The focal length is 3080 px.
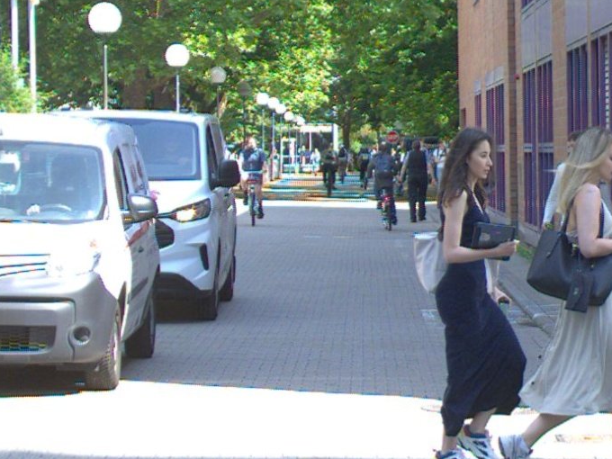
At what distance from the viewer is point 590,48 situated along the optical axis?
39.2 meters

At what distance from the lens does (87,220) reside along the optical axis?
20.0m

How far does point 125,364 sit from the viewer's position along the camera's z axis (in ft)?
64.8

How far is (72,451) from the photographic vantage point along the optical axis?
51.9 feet

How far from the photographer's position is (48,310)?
63.1 ft

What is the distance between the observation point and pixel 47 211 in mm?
21654

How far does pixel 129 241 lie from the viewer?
1971 centimetres

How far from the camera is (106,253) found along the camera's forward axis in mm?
19568

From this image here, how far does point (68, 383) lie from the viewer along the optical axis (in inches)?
791
